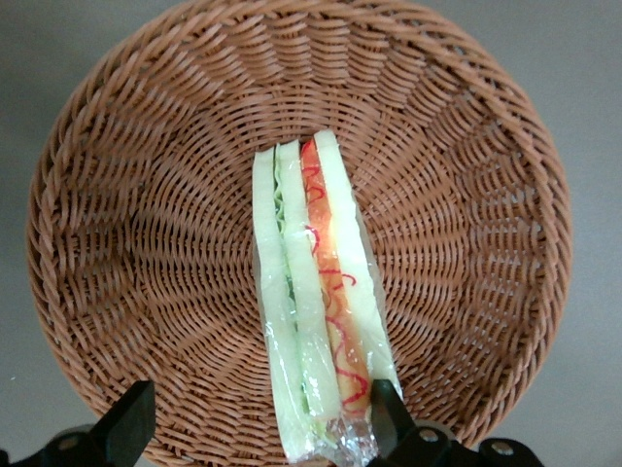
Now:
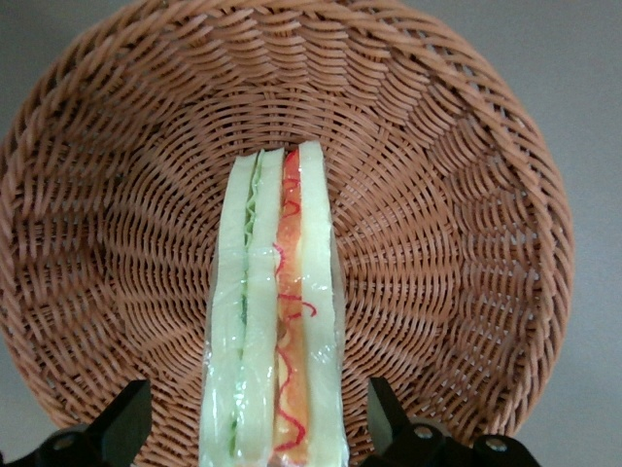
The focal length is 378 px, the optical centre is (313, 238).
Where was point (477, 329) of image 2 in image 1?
[490, 286]
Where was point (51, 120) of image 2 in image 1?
[82, 135]
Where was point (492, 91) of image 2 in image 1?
[482, 67]
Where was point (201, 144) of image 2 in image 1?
[218, 146]
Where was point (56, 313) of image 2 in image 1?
[97, 321]
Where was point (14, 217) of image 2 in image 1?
[53, 232]
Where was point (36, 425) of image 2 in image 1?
hidden
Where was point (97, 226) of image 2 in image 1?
[125, 235]
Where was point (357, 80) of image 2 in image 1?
[358, 71]
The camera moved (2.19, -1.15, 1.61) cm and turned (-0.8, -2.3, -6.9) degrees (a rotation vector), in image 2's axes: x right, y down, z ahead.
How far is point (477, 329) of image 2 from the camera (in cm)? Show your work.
Same point in image 1: (490, 286)
Lens distortion: small
With the camera's turn undone = (490, 286) rotated by (0.8, 2.3, 6.9) degrees = (502, 304)
Parallax in x = 502 - 477 = 25 px
Pixels from centre = 502 - 313 = 189 px
Depth = (focal length × move right - pixels from centre × move ahead) / parallax = (378 × 2.19 - 189 × 1.61) / 25 = (827.82 - 304.29) / 25 = 523.53 / 25 = 20.9 cm
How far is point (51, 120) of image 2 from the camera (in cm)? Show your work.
Same point in image 1: (82, 135)
Lens distortion: small
With the camera's turn undone = (82, 135) rotated by (0.8, 2.3, 6.9) degrees = (115, 106)
Parallax in x = 115 - 51 = 64 px
Pixels from centre = 115 - 313 = -198 px
Depth = (focal length × move right - pixels from centre × move ahead) / parallax = (378 × 2.19 - (-198) × 1.61) / 64 = (827.82 - (-318.78)) / 64 = 1146.6 / 64 = 17.9 cm
